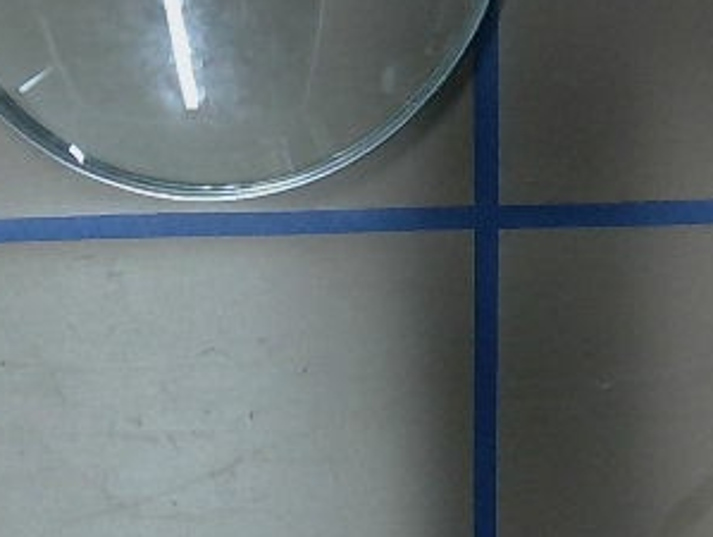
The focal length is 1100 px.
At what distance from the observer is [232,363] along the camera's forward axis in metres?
0.47

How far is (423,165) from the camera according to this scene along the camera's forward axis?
0.46 metres

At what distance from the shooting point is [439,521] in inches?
19.06

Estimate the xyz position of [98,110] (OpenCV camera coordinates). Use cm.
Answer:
(-10.6, -6.5, 45.2)

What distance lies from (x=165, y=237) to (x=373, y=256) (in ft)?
0.29

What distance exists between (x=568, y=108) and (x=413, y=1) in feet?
0.25

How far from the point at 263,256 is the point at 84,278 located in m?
0.08

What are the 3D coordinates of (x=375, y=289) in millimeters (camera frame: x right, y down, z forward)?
(8, 9, 467)

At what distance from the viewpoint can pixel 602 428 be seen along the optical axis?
1.569ft

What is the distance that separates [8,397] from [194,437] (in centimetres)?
8.2

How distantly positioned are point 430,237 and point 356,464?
0.10 m

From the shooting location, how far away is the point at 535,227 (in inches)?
18.24

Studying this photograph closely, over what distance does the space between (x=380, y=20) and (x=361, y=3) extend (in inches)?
0.40

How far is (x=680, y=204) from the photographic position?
0.46 metres

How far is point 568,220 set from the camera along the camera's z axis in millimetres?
463

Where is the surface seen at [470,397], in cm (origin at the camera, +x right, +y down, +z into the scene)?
(4.9, 5.5, 47.5)

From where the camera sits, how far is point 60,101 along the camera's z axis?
17.75 inches

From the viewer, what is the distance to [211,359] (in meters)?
0.47
